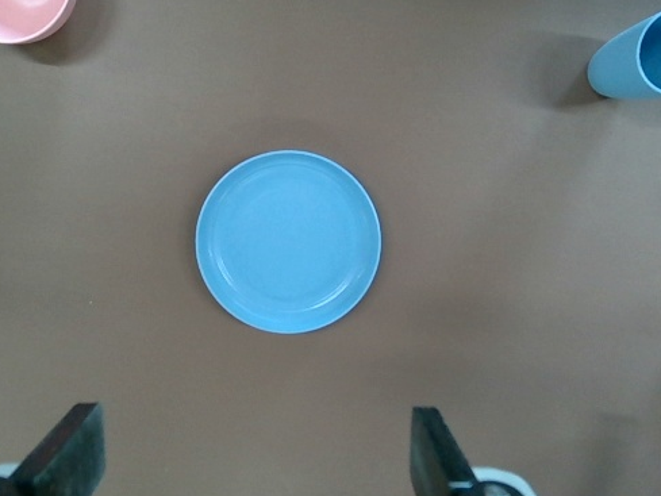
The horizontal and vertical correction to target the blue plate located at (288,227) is 6 mm right and 13 mm up.
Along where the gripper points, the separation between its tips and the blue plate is 419 mm.
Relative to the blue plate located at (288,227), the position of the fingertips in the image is lower.
